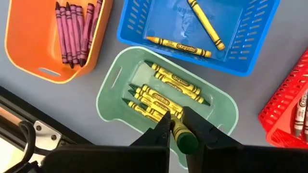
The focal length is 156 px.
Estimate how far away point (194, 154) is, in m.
0.067
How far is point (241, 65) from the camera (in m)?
0.175
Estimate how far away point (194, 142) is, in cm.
6.5
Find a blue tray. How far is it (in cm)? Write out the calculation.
Pixel: (250, 45)
Edge pixels: (118, 38), (265, 38)
Size in the image = 265 - 118 = 147 px
True size: about 15.4 cm
Distance = focal length * true size / size in the image = 156 * 15.4 / 147 = 16.3 cm
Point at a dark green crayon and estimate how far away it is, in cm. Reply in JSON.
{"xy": [183, 137], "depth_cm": 6.7}
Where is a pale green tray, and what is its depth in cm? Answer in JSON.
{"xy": [110, 89], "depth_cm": 20.2}
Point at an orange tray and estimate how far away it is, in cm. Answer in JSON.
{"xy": [29, 53], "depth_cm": 21.7}
